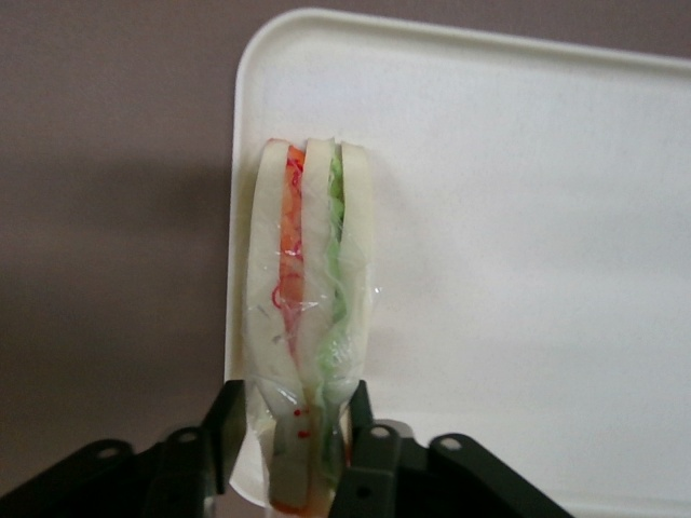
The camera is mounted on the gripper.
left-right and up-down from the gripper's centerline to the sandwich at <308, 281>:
Left by 0.2 cm, up by 5.0 cm.
